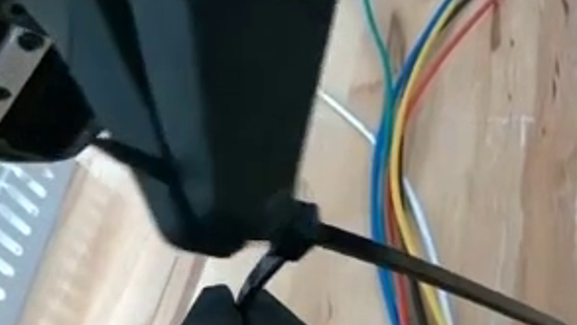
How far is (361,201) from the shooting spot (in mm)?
236

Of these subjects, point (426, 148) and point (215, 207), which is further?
point (426, 148)

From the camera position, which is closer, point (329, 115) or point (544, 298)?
point (544, 298)

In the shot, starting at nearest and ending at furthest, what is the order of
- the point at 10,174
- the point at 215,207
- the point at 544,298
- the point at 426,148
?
the point at 215,207 → the point at 544,298 → the point at 426,148 → the point at 10,174

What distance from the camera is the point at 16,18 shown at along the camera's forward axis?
4.77 inches

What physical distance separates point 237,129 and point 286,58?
0.59 inches

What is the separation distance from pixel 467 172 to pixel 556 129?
0.093 feet

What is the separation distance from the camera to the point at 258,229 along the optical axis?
79mm

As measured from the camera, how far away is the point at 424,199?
221 mm

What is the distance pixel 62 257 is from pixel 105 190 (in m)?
0.045

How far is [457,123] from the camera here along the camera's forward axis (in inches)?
9.31

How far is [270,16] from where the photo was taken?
89mm

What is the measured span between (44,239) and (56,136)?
0.193 meters

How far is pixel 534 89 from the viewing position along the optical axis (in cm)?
22.8

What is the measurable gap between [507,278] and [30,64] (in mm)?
140

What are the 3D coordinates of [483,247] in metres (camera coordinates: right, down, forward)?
(0.056, 0.025, 0.197)

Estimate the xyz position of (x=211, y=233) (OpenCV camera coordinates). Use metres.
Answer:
(-0.009, 0.009, 0.076)

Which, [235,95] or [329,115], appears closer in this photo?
[235,95]

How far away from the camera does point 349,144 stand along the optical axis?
0.260m

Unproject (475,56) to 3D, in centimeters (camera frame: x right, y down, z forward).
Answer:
(6.8, -3.9, 25.4)

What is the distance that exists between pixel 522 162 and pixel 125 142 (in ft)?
0.517

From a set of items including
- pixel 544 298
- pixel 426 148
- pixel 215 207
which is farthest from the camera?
pixel 426 148

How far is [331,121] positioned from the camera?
277 millimetres
